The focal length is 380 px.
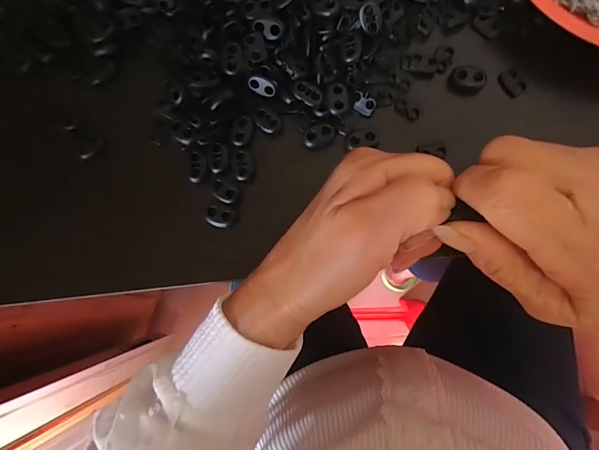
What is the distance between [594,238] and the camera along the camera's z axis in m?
0.13

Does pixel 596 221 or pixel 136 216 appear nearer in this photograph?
pixel 596 221

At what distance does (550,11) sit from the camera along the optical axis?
0.22 meters

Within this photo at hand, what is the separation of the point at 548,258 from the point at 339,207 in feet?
0.27

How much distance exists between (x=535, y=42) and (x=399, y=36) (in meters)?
0.09

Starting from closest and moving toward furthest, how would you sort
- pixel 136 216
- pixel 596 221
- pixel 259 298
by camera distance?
pixel 596 221
pixel 259 298
pixel 136 216

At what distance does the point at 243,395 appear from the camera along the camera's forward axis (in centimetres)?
18.7

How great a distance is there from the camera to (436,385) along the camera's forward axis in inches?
11.85

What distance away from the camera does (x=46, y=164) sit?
467 mm

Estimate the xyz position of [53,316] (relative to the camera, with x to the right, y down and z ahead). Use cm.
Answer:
(-41.1, 15.3, 63.0)

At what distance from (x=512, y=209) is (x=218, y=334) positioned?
5.47 inches

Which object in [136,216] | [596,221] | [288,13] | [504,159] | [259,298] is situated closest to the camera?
[596,221]

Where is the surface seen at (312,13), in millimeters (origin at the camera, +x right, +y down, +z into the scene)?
(8, -136, 243)

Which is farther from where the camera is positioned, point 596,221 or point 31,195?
point 31,195

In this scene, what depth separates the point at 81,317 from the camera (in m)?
0.70

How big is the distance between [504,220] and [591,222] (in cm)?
2.8

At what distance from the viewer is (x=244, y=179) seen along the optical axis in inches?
9.72

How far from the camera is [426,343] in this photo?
1.608ft

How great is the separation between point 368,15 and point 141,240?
49.5cm

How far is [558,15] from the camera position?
0.721 feet

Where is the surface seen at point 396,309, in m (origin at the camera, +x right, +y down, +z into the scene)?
(0.229, 0.199, 0.888)

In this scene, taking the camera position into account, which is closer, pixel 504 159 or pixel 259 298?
pixel 504 159
